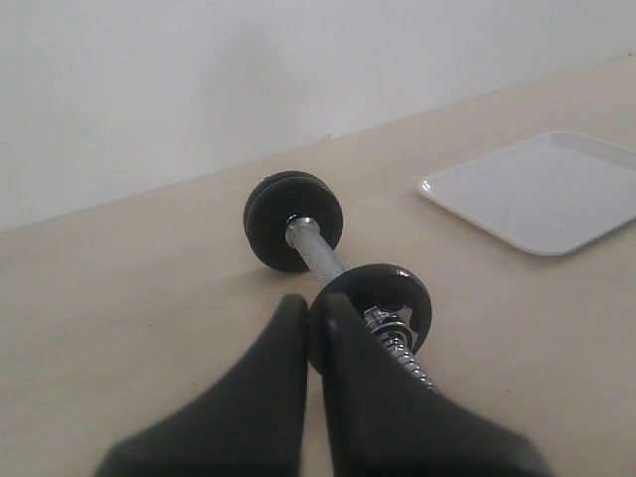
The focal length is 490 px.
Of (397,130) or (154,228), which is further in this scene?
(397,130)

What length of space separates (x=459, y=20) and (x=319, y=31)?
22.8cm

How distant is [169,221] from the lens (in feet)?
1.922

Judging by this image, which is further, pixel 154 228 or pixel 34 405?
pixel 154 228

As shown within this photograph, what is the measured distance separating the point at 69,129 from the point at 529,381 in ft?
1.854

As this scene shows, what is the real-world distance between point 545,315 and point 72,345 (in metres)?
0.384

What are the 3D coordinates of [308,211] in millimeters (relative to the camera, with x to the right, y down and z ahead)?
(-7, -5, 421)

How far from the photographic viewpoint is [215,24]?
611mm

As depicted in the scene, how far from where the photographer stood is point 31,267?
0.532 metres

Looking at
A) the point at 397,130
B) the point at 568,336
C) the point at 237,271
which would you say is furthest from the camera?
the point at 397,130

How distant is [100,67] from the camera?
58.5 cm

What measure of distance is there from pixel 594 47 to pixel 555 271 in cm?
62.5

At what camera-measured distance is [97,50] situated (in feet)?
1.890

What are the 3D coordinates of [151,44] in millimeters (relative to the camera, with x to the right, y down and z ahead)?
(-198, -208, 594)

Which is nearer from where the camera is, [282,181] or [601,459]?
[601,459]

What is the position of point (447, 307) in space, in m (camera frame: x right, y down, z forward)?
(0.107, 0.074, 0.400)

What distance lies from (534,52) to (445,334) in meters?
0.635

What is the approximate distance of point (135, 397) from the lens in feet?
1.167

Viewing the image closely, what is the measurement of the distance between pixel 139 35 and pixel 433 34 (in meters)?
0.417

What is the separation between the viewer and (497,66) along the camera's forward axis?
808mm

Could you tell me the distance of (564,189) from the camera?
21.07 inches

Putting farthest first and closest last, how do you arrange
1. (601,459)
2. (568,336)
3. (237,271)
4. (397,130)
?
(397,130) → (237,271) → (568,336) → (601,459)

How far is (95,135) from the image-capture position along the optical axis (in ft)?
2.031
